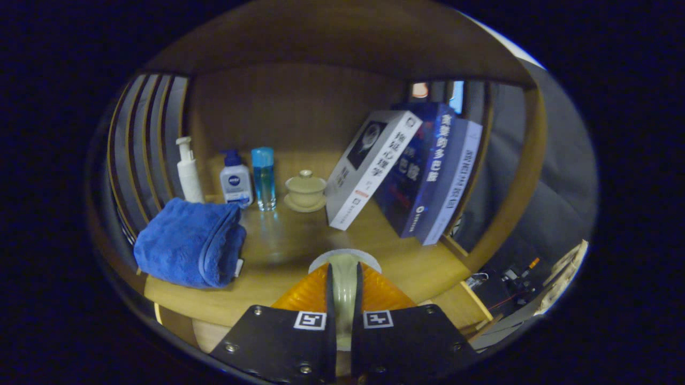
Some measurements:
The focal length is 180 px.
The range from the camera to the bench near (289, 241) is 27 centimeters.
In camera coordinates, the point at (212, 167) has a depth of 32 centimeters.
Between the point at (227, 265) and the point at (223, 97), the one more in the foreground is the point at (227, 265).
Straight-line distance, the point at (455, 126) to the bench near (289, 241): 33 centimeters.
The estimated depth of the point at (455, 126) from the camera is 20 centimeters.
